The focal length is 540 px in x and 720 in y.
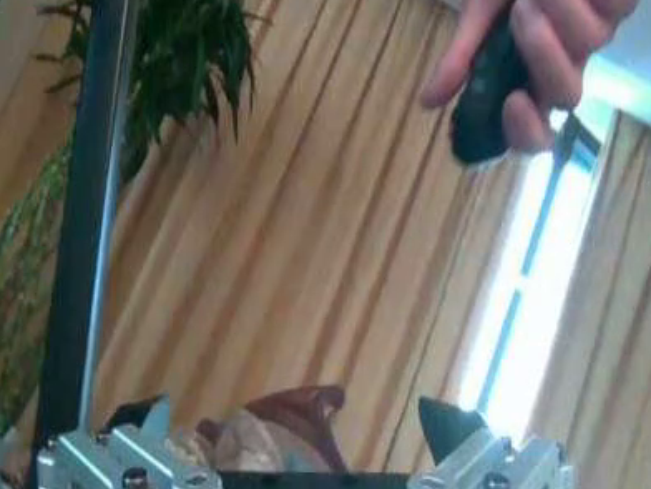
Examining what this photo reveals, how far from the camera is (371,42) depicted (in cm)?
261.1

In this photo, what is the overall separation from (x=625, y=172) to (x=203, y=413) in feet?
6.885

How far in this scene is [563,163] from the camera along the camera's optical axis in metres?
2.655

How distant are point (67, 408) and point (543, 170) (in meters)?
2.585

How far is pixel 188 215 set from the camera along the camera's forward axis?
7.601 ft

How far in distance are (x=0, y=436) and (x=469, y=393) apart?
5.683 ft

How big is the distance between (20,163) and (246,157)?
987mm

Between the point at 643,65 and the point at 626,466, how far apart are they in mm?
1281

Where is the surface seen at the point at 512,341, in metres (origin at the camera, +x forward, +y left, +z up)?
(2.475, -0.810, -0.319)

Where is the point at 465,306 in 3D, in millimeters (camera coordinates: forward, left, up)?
(2384, -589, -199)

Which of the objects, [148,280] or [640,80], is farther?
[640,80]

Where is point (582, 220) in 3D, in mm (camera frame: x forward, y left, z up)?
(2614, -1168, 84)

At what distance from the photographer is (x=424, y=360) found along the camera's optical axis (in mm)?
2309

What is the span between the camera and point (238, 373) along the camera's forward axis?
2.163m

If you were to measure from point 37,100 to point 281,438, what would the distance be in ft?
5.366

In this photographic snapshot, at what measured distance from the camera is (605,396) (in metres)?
2.430

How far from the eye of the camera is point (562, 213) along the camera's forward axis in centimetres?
263.4

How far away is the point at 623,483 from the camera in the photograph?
2.368m

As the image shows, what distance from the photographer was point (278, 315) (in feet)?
7.419

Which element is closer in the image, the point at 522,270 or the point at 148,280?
the point at 148,280
